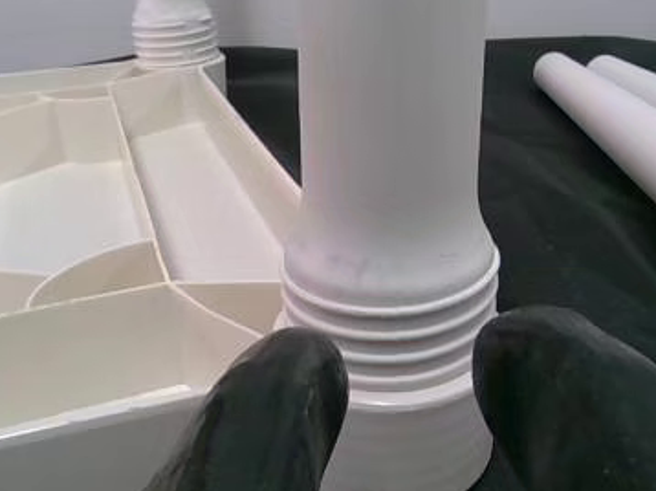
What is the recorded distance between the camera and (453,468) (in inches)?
5.87

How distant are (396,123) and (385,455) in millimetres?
65

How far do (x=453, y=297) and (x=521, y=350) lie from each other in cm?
4.7

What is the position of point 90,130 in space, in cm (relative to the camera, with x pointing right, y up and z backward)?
(-11.8, 5.7, -37.2)

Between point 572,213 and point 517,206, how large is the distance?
0.023 m

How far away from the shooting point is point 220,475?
63 mm

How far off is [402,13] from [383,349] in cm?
5.8

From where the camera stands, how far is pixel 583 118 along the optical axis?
0.381 meters

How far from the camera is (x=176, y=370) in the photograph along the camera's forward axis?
0.175 meters

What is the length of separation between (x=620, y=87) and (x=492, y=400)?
34.2 centimetres

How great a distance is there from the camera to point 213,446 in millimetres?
67

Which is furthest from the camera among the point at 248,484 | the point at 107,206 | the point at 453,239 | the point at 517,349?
the point at 107,206

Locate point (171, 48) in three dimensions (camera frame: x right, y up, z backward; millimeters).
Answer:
(-87, 110, -420)

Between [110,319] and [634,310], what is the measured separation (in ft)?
0.541

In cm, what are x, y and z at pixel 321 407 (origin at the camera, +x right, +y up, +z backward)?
(-0.1, -1.7, -7.9)

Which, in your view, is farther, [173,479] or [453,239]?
[453,239]

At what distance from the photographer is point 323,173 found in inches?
5.26

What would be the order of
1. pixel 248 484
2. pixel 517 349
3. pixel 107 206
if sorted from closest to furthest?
pixel 248 484
pixel 517 349
pixel 107 206

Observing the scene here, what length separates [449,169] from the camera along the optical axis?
0.427ft

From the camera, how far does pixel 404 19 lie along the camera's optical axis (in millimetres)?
114

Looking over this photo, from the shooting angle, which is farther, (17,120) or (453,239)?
(17,120)

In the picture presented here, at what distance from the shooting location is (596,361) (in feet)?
0.243
